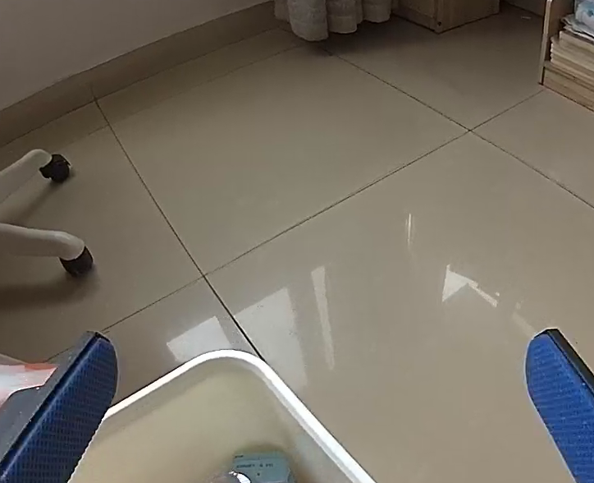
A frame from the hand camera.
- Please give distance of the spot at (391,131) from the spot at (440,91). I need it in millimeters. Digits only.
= 194
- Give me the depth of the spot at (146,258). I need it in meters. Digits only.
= 0.819
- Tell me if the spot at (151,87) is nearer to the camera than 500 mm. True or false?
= false
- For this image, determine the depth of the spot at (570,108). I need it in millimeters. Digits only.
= 970
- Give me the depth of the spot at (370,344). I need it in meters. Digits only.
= 0.660
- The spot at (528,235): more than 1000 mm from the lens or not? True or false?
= false
